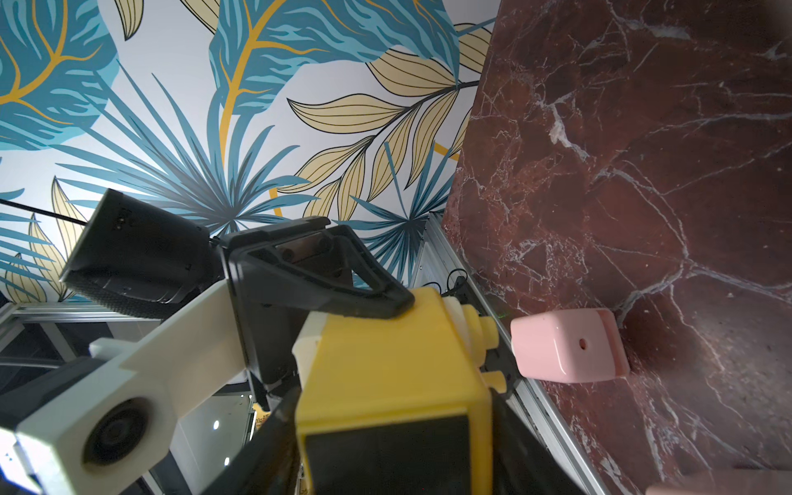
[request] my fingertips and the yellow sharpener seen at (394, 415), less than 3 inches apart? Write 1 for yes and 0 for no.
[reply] 1
